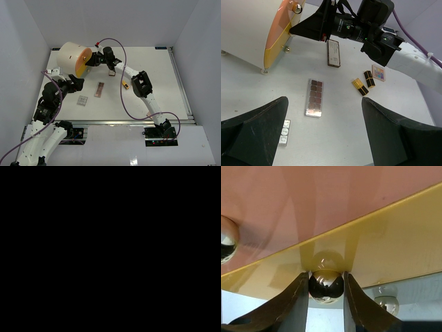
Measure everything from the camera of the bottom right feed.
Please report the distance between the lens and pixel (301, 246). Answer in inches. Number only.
4.8

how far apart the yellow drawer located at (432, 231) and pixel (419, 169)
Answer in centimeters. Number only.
3.7

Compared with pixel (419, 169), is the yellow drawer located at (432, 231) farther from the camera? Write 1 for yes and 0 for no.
1

